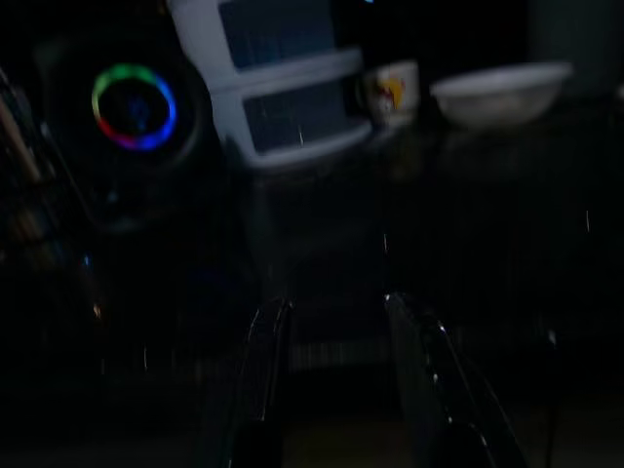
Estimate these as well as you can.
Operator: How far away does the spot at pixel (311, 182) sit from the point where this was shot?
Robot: ~46.2 cm
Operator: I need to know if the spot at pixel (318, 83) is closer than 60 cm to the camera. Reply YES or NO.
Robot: YES
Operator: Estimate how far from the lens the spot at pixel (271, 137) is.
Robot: ~53.5 cm
